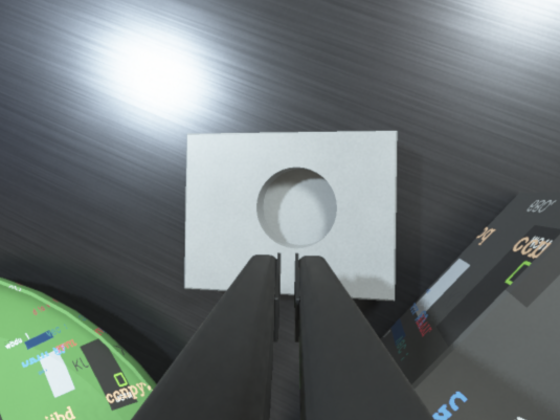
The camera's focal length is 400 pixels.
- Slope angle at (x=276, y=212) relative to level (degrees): 0
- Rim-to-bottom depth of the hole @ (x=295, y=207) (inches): 0.4
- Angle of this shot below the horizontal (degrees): 79
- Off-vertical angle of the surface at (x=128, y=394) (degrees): 75
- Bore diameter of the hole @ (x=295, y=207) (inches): 1.0
